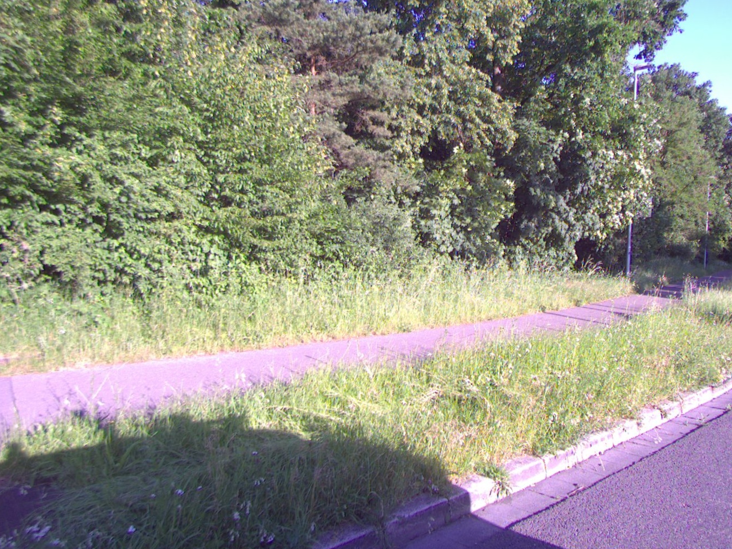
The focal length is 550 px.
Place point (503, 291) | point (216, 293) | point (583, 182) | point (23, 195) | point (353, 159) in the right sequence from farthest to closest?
point (583, 182) > point (353, 159) > point (503, 291) > point (216, 293) > point (23, 195)

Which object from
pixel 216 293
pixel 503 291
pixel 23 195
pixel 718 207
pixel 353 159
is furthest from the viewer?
pixel 718 207

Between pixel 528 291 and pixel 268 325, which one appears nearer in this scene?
pixel 268 325

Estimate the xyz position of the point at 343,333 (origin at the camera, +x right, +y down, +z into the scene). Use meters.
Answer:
(-0.33, 0.88, 8.48)

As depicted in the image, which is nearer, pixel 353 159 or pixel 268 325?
pixel 268 325

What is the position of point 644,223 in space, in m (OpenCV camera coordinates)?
(12.44, -2.19, 23.61)

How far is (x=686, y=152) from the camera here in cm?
4512

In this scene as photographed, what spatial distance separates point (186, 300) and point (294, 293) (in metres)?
1.81

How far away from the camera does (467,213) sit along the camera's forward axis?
14.8 m

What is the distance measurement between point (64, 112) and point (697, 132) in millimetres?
49967

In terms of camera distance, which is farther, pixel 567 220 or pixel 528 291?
pixel 567 220

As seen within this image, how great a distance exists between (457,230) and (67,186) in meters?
9.91

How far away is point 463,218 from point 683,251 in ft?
113

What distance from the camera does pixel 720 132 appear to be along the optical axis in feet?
180

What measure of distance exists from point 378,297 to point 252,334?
9.81 ft

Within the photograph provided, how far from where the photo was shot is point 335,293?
10.2 m

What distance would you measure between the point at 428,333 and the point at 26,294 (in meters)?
5.73

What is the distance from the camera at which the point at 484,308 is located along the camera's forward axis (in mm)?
11307

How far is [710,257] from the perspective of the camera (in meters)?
48.5

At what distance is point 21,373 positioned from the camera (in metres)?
6.01

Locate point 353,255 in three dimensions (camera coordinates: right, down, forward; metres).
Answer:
(-0.24, -0.37, 11.49)

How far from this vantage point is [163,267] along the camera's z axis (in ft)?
26.7

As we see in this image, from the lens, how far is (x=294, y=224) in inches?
374
